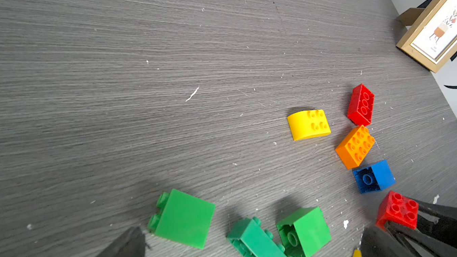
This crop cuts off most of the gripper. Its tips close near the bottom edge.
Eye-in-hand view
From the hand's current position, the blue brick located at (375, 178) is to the right.
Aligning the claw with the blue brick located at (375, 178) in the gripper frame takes 17 cm to the right and 13 cm down.
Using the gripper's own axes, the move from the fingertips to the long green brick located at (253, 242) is 0 cm to the right, 9 cm down and 6 cm forward.
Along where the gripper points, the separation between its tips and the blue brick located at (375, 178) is 17 cm.
